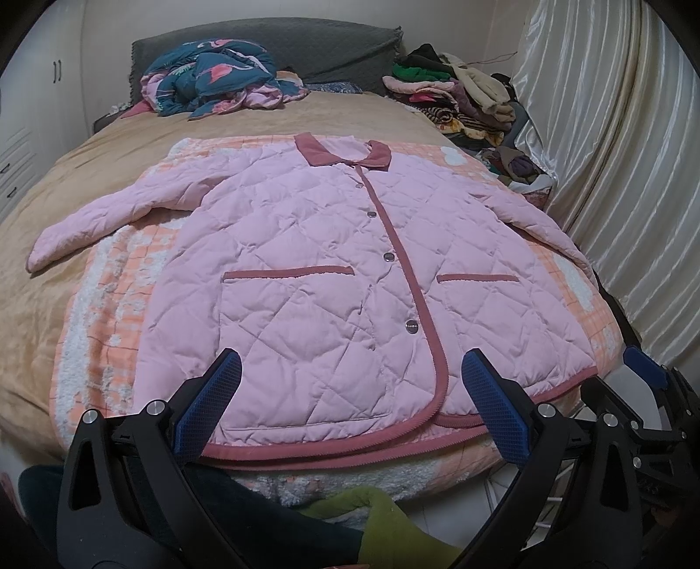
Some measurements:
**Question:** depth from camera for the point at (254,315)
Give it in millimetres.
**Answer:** 244 millimetres from the camera.

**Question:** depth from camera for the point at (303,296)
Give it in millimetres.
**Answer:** 263 millimetres from the camera.

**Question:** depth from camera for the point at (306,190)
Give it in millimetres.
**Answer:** 433 millimetres from the camera.

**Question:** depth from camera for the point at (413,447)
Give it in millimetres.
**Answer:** 204 millimetres from the camera.

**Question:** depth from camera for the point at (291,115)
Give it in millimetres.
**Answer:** 931 millimetres from the camera.

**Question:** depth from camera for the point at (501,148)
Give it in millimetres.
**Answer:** 1465 millimetres from the camera.

